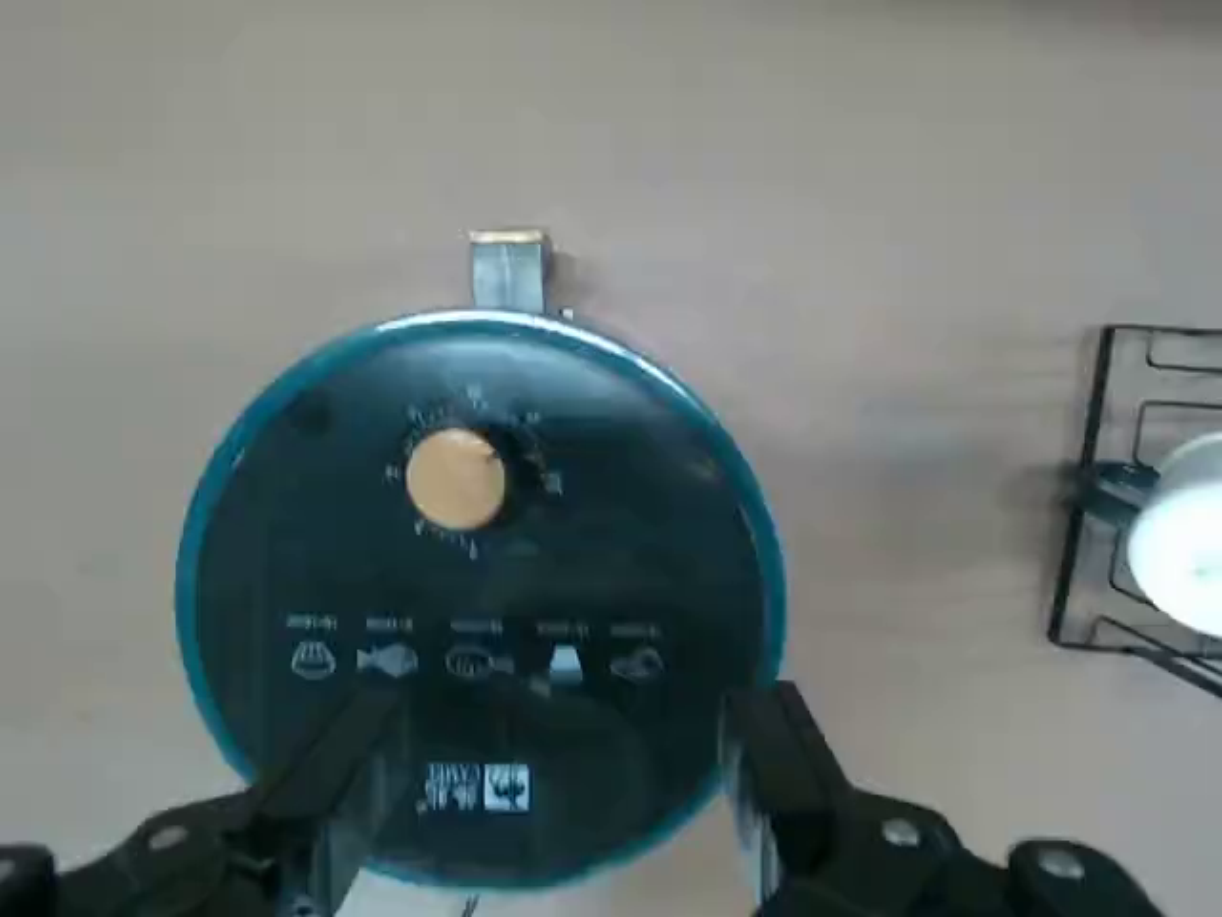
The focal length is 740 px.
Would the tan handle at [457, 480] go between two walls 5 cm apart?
Yes.
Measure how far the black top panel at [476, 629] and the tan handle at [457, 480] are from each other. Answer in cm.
approx 6 cm
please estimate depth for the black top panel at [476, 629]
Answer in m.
The camera is 0.25 m from the black top panel at [476, 629].
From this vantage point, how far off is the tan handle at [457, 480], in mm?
About 223 mm.
